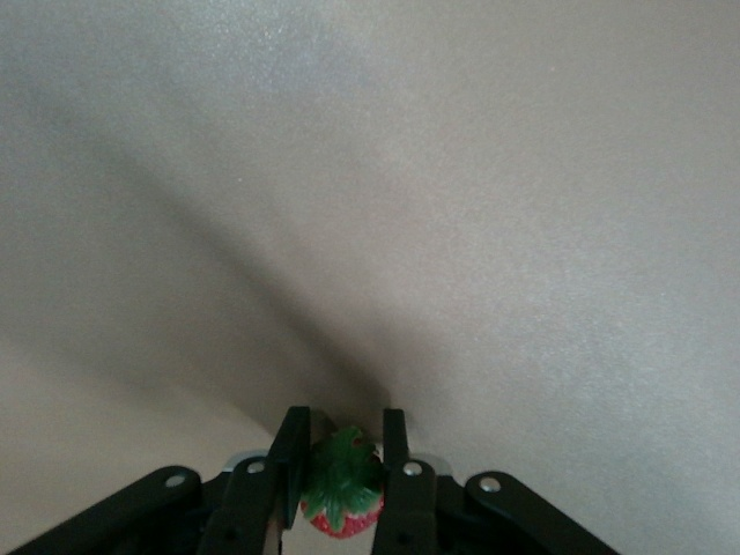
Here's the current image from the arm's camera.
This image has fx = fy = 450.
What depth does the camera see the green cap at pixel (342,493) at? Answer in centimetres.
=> Estimated at 13.5 cm.
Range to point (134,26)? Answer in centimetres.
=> Approximately 13.9 cm.
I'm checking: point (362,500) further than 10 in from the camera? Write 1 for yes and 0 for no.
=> 0
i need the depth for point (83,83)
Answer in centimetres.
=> 14.2 cm, roughly.
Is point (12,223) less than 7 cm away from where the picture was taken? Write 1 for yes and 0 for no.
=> 0
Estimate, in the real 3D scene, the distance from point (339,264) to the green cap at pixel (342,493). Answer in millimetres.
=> Around 72 mm.
